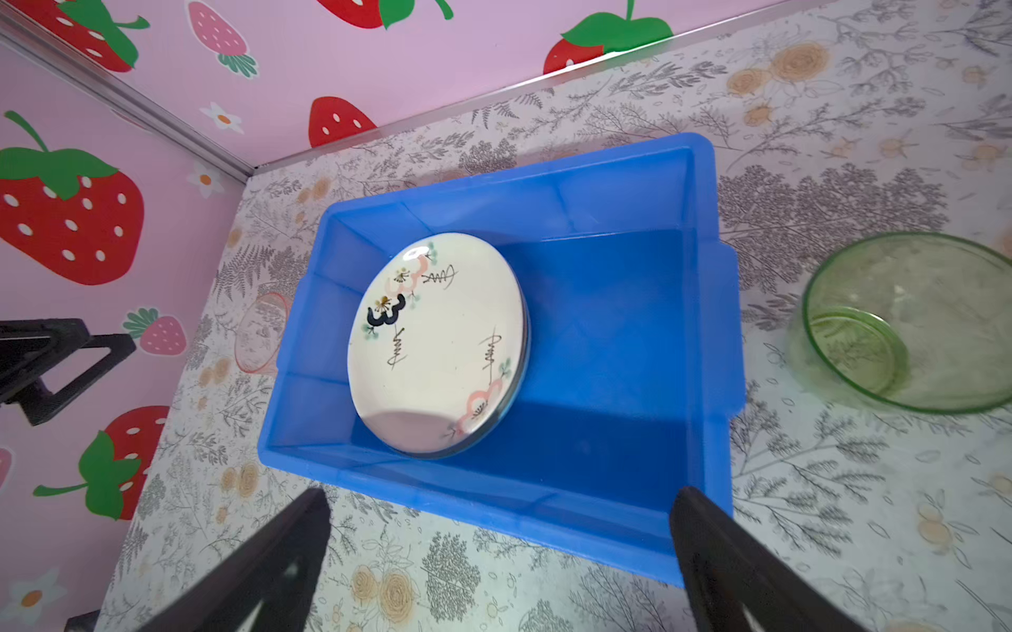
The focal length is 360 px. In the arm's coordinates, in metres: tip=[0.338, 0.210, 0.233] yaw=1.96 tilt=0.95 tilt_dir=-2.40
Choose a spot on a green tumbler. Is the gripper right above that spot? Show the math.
Green tumbler: at (910, 323)
Where the gripper would land: (615, 483)
Error right in the picture: about 0.196 m
Error up in the picture: about 0.089 m
Picture right, in the arm's axes = (cos(yaw), sin(yaw)) = (cos(1.96), sin(1.96)) = (-0.379, 0.925)
Picture up, in the arm's axes = (-sin(yaw), cos(yaw)) = (-0.925, -0.379)
Move = error right * picture right + error up * picture up = 0.196 * (-0.379, 0.925) + 0.089 * (-0.925, -0.379) = (-0.157, 0.148) m
Goal = tip + move = (0.338, 0.210) + (-0.157, 0.148) = (0.181, 0.358) m
Length of the move = sqrt((-0.157)^2 + 0.148^2) = 0.216 m
Lined up (within 0.02 m)? 0.216 >= 0.02, so no
